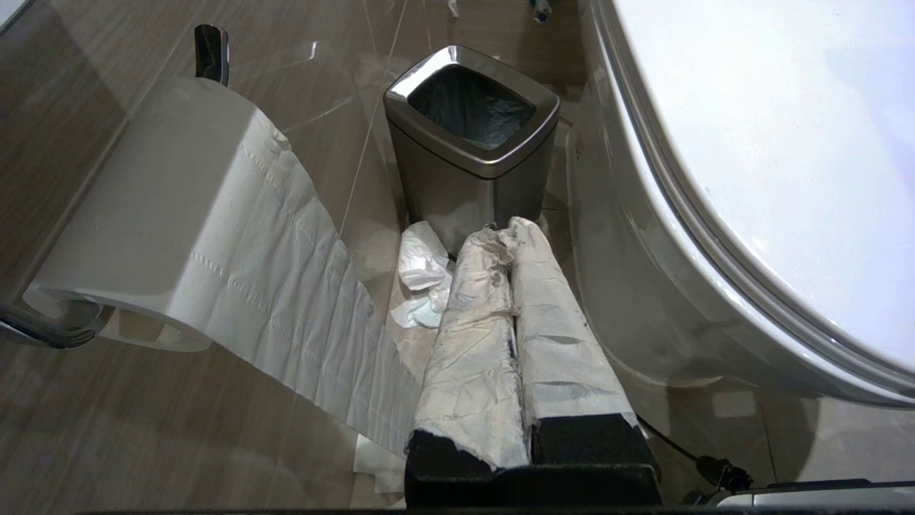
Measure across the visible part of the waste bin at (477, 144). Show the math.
Real size: about 23.9 cm
Endpoints: (398, 163), (555, 126)
Size in the image = sqrt((555 - 398)^2 + (163 - 126)^2) = 161 px
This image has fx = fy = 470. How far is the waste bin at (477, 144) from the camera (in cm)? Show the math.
Depth = focal length * real size / size in the image = 470 * 23.9 / 161 = 69.8 cm
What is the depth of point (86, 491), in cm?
22.8
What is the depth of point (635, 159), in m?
0.431
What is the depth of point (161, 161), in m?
0.176
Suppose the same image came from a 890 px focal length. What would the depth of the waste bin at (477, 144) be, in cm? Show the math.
Depth = focal length * real size / size in the image = 890 * 23.9 / 161 = 132.1 cm
